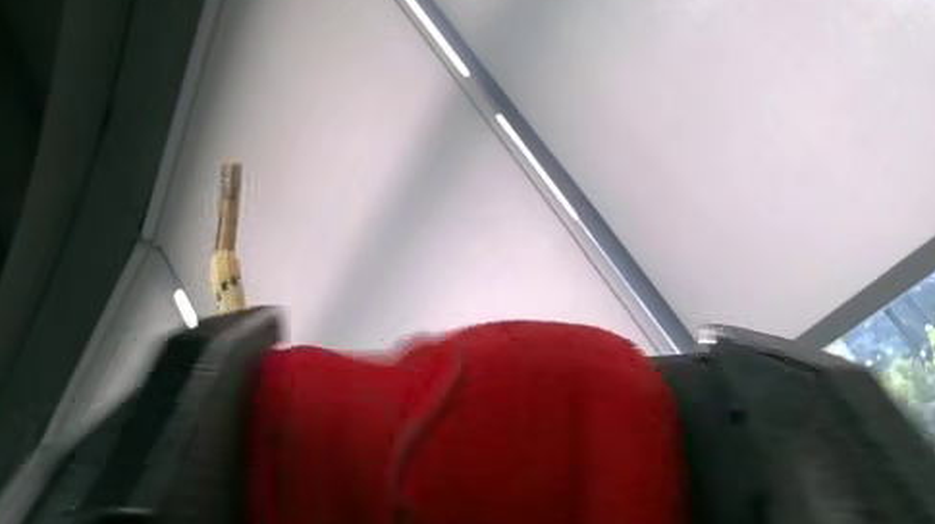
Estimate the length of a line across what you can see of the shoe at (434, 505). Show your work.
Real size ≈ 4.9 cm
Edge pixels: (246, 518), (684, 488)
Size in pixels = √((684 - 246)² + (518 - 488)²) = 439 px
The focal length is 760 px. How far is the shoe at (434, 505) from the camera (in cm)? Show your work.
Depth = focal length × real size / size in pixels = 760 × 4.9 / 439 = 8.5 cm
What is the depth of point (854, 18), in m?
0.81
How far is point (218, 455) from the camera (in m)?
0.08
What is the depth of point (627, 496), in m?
0.08
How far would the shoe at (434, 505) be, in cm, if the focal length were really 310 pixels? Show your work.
Depth = focal length × real size / size in pixels = 310 × 4.9 / 439 = 3.5 cm
